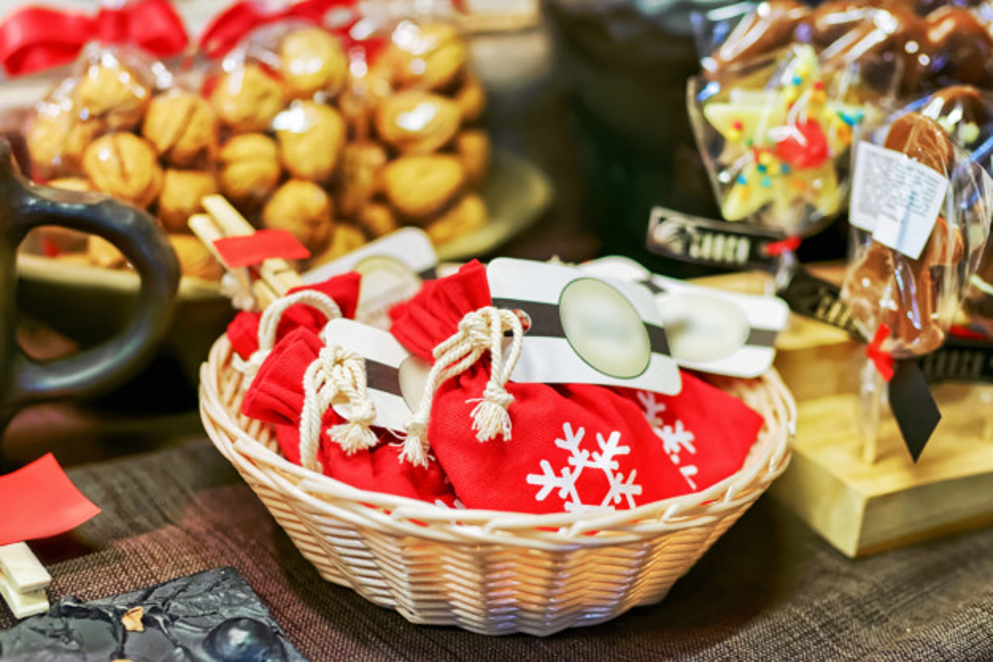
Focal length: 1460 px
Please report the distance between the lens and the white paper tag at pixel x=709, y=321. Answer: Approximately 0.708 meters.
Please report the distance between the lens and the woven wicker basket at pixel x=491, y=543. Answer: Approximately 0.543 meters.
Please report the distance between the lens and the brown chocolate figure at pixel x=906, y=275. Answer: Approximately 0.653 meters.
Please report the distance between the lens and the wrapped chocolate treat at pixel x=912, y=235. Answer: Approximately 0.643 meters.
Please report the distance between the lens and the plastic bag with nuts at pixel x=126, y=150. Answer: Approximately 0.704 meters.
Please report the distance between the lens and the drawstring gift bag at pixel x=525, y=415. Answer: Approximately 0.585 meters.
